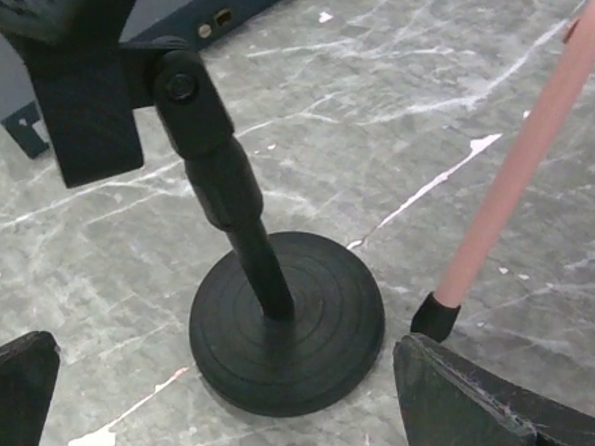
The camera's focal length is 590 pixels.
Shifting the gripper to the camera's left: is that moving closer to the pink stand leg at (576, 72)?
no
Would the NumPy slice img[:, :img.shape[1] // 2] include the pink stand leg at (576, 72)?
no
